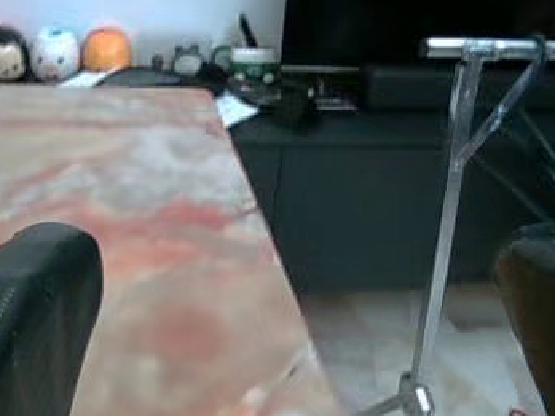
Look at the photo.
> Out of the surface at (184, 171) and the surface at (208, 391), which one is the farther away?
the surface at (184, 171)
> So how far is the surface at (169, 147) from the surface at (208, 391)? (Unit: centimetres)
~34 cm
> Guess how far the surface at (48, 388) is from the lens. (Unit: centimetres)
~8 cm
